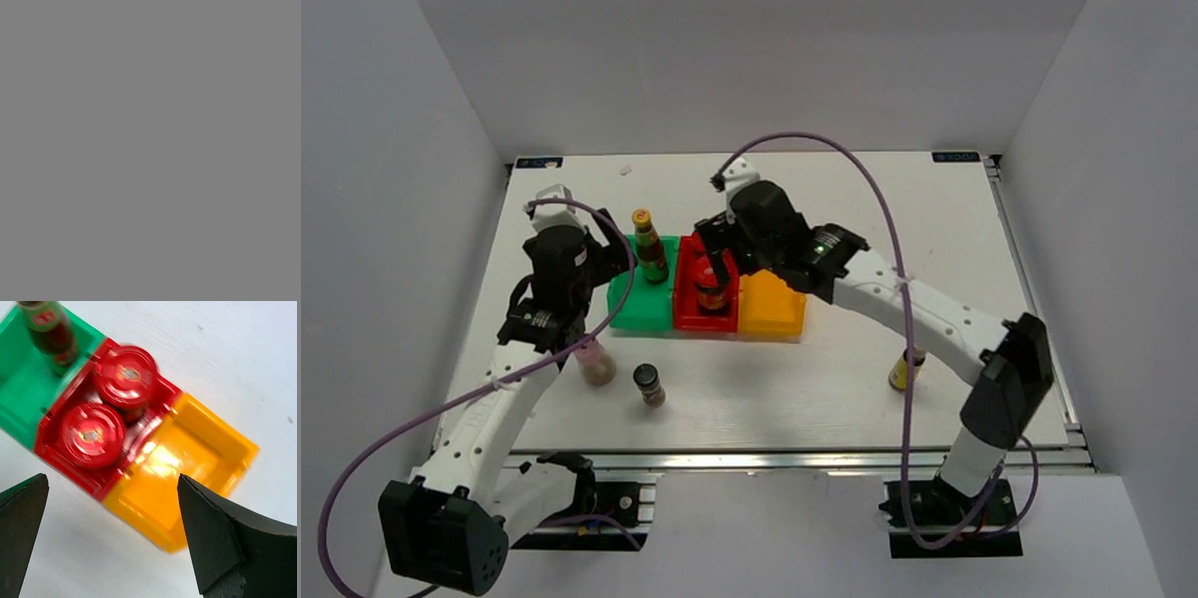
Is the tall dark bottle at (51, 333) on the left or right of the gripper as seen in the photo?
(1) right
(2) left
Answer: 2
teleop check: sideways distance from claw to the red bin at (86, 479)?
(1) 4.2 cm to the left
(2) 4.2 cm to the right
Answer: 1
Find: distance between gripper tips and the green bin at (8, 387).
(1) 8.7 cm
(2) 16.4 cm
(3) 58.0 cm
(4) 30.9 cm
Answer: 4
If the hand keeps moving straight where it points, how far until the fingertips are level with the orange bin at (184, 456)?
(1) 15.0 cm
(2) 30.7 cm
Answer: 1
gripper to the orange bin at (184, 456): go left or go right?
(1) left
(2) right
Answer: 2
